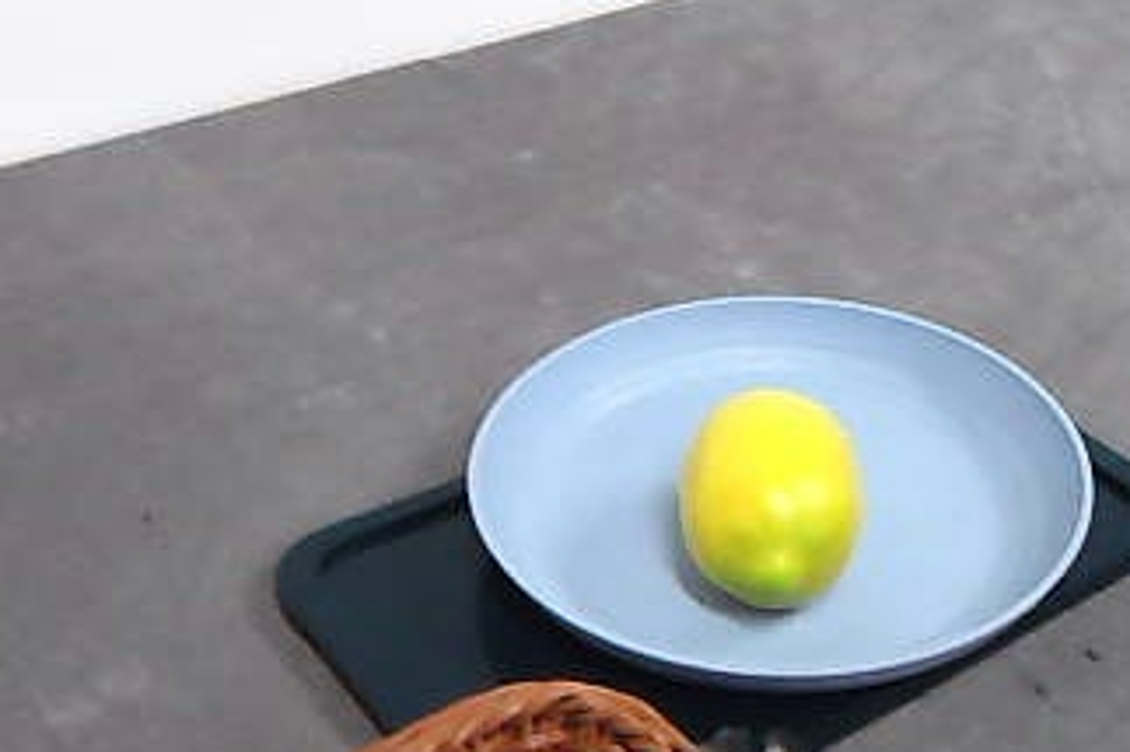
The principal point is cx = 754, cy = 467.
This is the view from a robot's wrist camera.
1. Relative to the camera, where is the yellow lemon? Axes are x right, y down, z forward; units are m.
0.005, 0.009, 0.463
